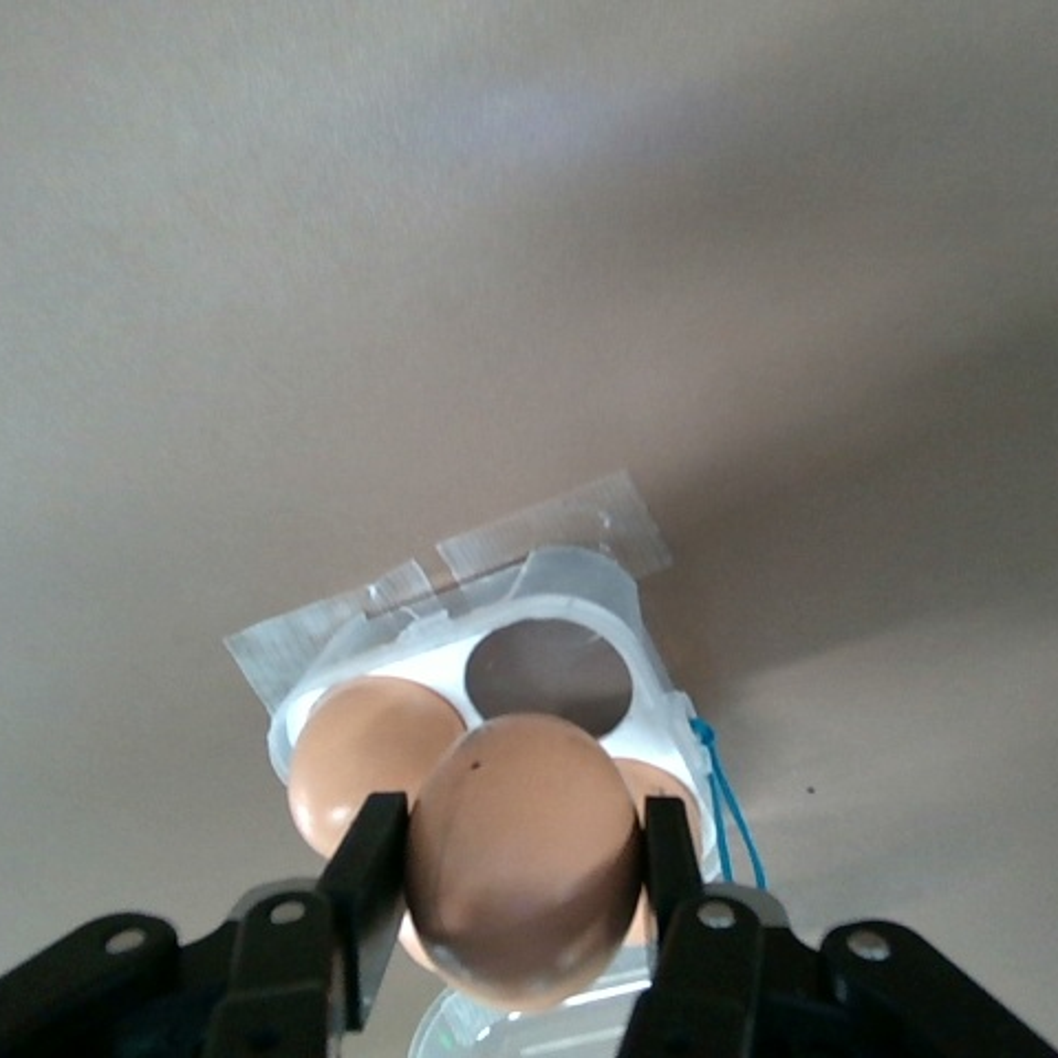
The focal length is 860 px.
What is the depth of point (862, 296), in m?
0.198
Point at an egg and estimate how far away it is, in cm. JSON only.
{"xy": [523, 827], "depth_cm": 13.7}
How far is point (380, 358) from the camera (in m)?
0.213
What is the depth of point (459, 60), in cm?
18.4
